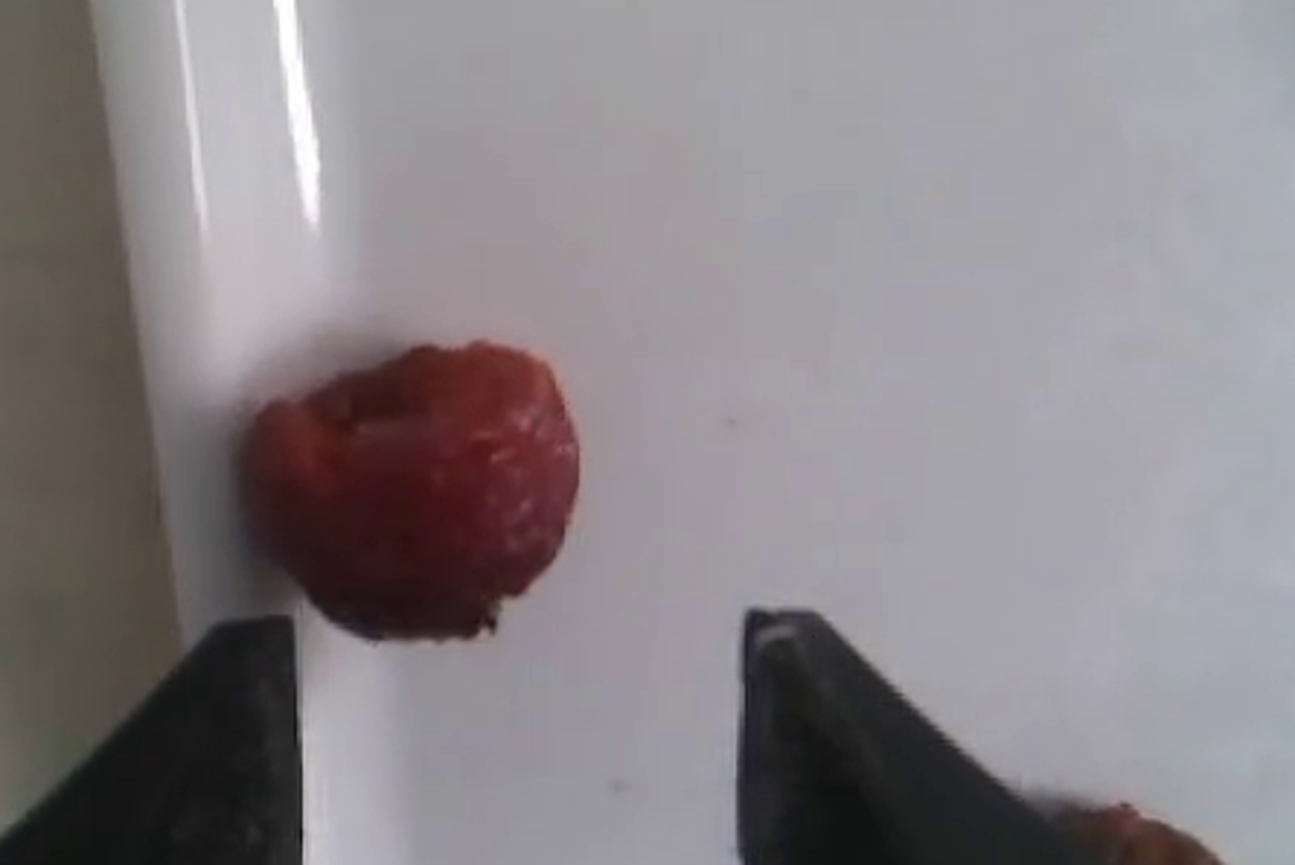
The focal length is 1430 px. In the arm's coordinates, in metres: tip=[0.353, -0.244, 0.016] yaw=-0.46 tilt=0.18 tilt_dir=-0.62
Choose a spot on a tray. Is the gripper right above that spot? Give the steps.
Tray: pixel (889, 144)
Going straight down, the gripper lands at: (502, 649)
Gap right in the image: about 0.041 m
Gap up in the image: about 0.041 m
Image right, in the arm's axes = (cos(yaw), sin(yaw)) = (cos(-0.46), sin(-0.46)) = (0.896, -0.444)
Image up, in the arm's axes = (-sin(yaw), cos(yaw)) = (0.444, 0.896)
Move = gap right * image right + gap up * image up = 0.041 * (0.896, -0.444) + 0.041 * (0.444, 0.896) = (0.055, 0.019) m
Target = tip + move = (0.353, -0.244) + (0.055, 0.019) = (0.408, -0.225) m
Length of the move = sqrt(0.055^2 + 0.019^2) = 0.058 m
Lined up (within 0.02 m)? 0.058 >= 0.02, so no
